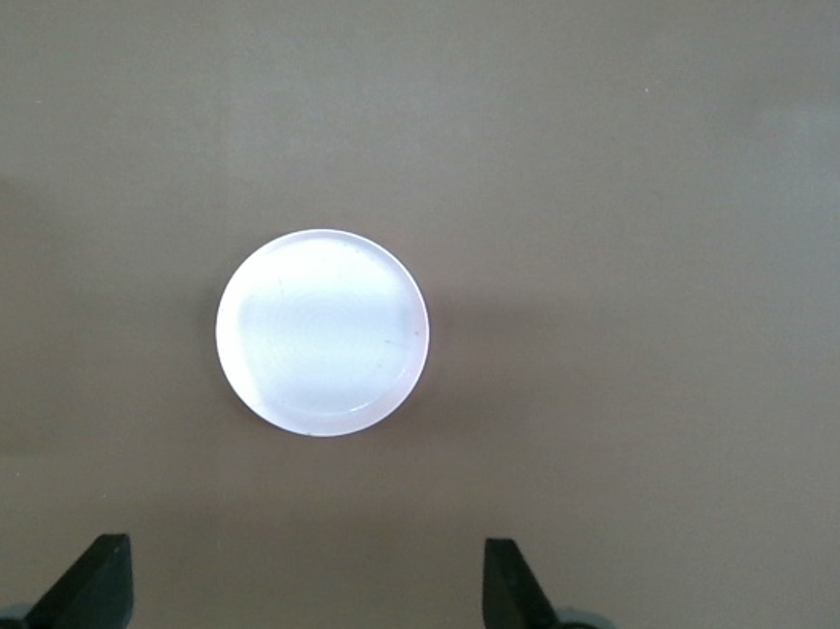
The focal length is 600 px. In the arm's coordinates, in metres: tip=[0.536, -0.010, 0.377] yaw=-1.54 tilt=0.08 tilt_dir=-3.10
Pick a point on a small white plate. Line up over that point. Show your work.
Small white plate: pixel (321, 323)
Where the gripper would land: (337, 319)
Error right in the image ≈ -0.014 m
Error up in the image ≈ -0.003 m
Image right, in the arm's axes = (cos(yaw), sin(yaw)) = (cos(-1.54), sin(-1.54)) = (0.031, -1.000)
Image up, in the arm's axes = (-sin(yaw), cos(yaw)) = (1.000, 0.031)
Move = error right × image right + error up × image up = -0.014 × (0.031, -1.000) + (-0.003) × (1.000, 0.031) = (-0.003, 0.014) m
Target = tip + move = (0.536, -0.010) + (-0.003, 0.014) = (0.533, 0.004) m
Length of the move = √((-0.003)² + 0.014²) = 0.014 m
Lined up before moving (within 0.02 m)? 0.014 < 0.02, so yes
